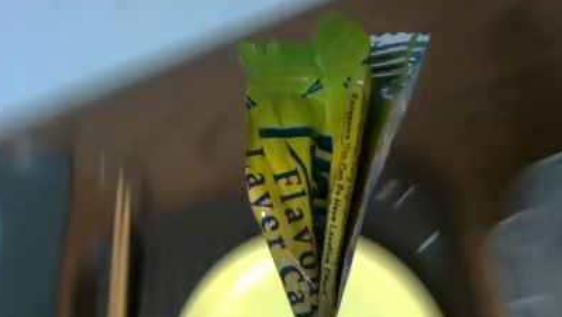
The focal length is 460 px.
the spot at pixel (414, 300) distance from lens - 24.6 cm
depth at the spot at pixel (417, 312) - 24.5 cm
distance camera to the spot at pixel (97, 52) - 43.7 cm
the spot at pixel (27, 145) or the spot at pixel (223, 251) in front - The spot at pixel (223, 251)
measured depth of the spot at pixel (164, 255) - 36.4 cm
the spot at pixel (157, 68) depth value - 45.4 cm
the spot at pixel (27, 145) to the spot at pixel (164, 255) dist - 23.9 cm
